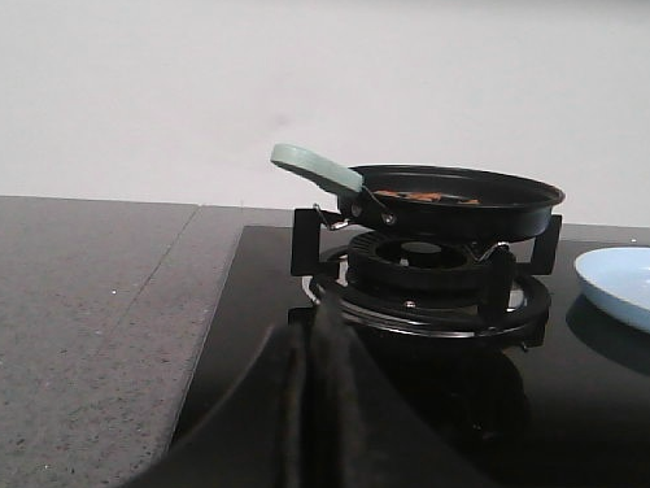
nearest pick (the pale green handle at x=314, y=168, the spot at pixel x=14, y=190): The pale green handle at x=314, y=168.
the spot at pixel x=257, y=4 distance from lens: 67.8 centimeters.
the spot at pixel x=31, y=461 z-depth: 27.6 centimeters.
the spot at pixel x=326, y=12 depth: 68.3 centimeters.
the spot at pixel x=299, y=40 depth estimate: 69.1 centimeters.
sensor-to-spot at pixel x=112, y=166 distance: 72.6 centimeters.
